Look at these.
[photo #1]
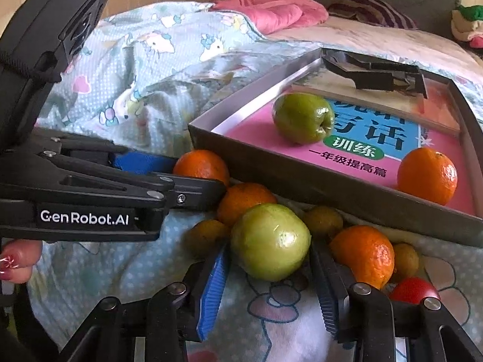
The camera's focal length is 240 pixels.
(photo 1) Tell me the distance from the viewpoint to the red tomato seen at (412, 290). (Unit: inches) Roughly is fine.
4
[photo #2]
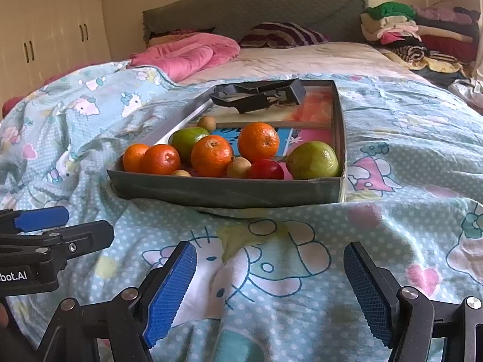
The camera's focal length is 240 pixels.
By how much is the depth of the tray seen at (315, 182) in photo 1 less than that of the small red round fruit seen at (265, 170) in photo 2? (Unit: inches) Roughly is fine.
2
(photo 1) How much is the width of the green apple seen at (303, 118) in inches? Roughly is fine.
2
